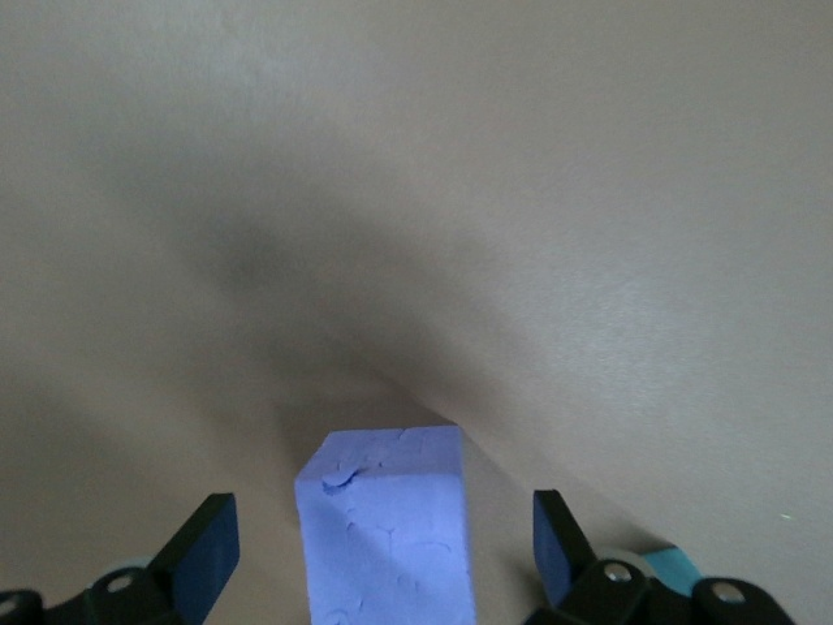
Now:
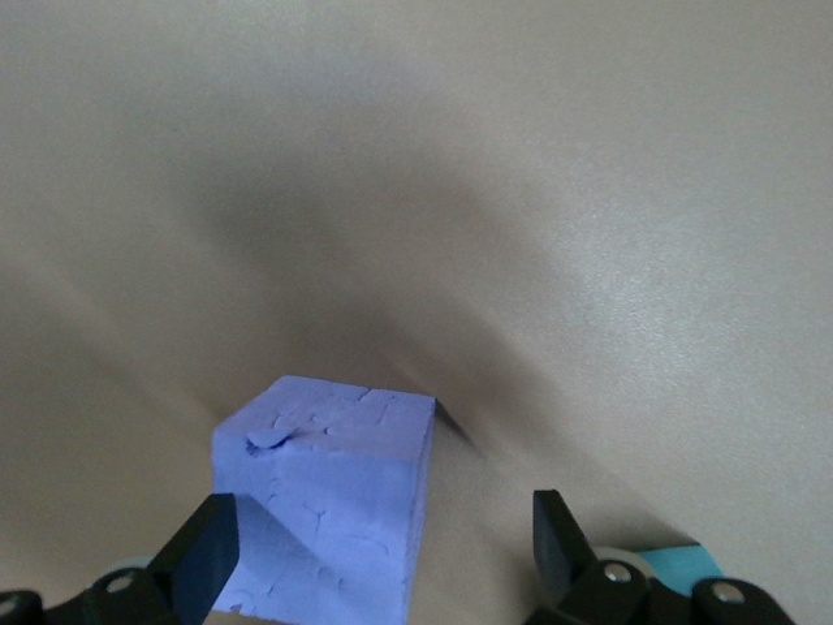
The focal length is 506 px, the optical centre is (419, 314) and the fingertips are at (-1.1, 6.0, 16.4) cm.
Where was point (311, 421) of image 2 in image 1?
[367, 460]
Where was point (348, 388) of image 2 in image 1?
[386, 432]
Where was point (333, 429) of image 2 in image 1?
[386, 462]
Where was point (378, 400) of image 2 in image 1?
[413, 435]
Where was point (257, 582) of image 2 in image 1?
[348, 600]
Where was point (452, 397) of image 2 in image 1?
[470, 424]
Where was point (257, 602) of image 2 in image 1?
[351, 617]
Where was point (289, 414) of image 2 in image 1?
[347, 459]
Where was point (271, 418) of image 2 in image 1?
[334, 464]
